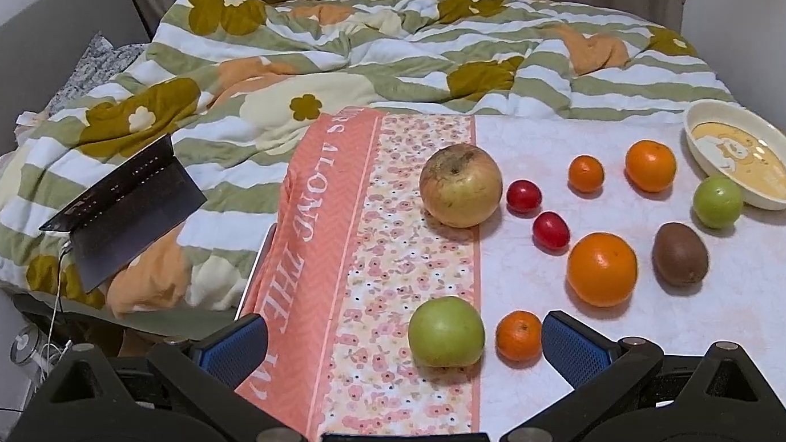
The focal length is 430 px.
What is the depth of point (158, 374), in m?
0.081
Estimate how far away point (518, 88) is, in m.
0.777
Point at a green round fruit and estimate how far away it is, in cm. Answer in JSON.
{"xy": [444, 328], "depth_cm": 26.3}
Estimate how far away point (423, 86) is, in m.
0.870
